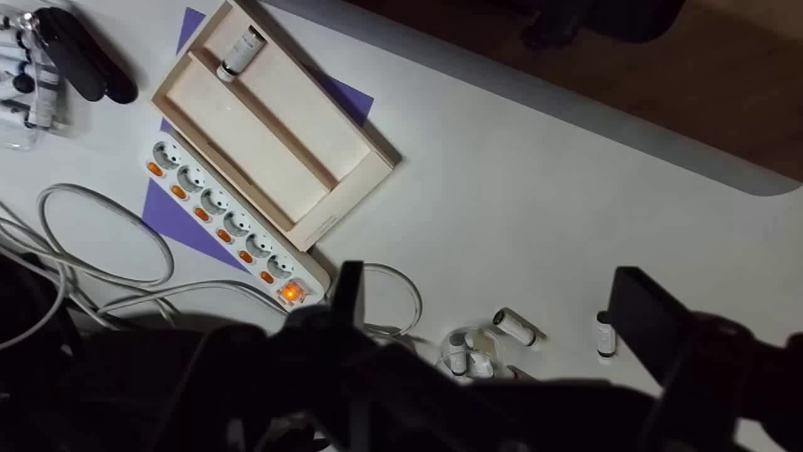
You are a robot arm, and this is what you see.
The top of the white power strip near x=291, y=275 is 4.0 cm above the tabletop.
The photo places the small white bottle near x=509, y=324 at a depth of 66.7 cm.
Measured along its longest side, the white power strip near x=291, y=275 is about 31.0 cm.
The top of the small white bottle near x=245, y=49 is 2.8 cm above the tabletop.
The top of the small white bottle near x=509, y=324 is 1.6 cm above the tabletop.
